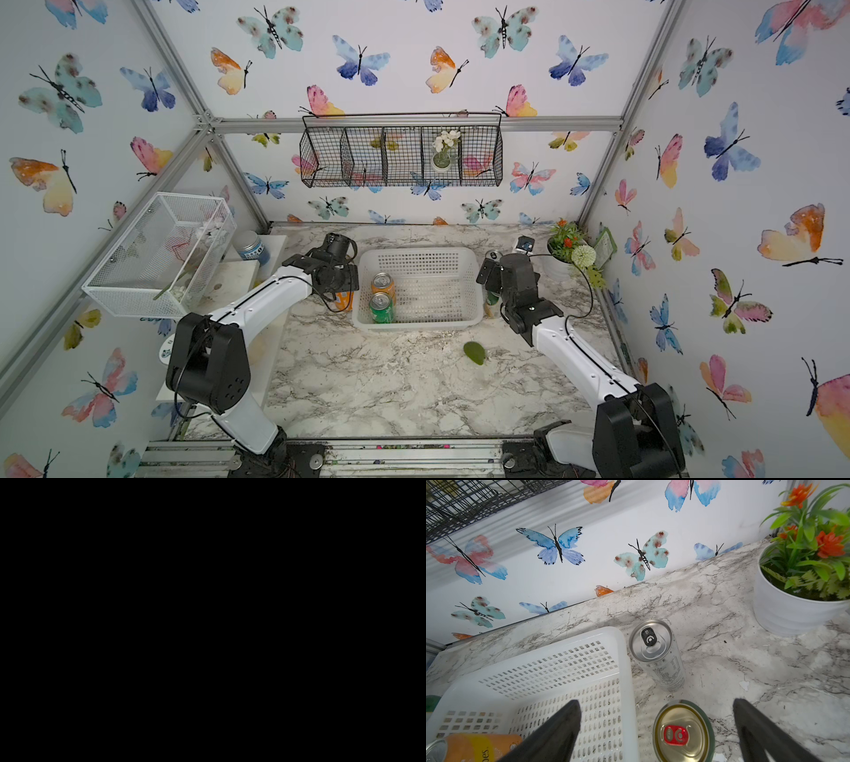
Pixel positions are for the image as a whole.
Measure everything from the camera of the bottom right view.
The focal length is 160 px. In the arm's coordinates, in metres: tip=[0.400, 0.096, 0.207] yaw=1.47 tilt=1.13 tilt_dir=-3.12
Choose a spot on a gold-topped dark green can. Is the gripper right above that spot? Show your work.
Gold-topped dark green can: at (683, 731)
Spot straight below the gripper: (675, 726)
Error right in the picture: about 0.008 m
Error up in the picture: about -0.005 m
Picture right, in the arm's axes = (cos(yaw), sin(yaw)) = (cos(1.47), sin(1.47)) = (0.101, 0.995)
Picture up, in the arm's axes = (-sin(yaw), cos(yaw)) = (-0.995, 0.101)
Move = error right * picture right + error up * picture up = 0.008 * (0.101, 0.995) + (-0.005) * (-0.995, 0.101) = (0.006, 0.007) m
Goal = tip + move = (0.400, 0.096) + (0.006, 0.007) = (0.406, 0.103) m
Length of the move = sqrt(0.006^2 + 0.007^2) = 0.009 m
Lined up (within 0.02 m)? 0.009 < 0.02, so yes
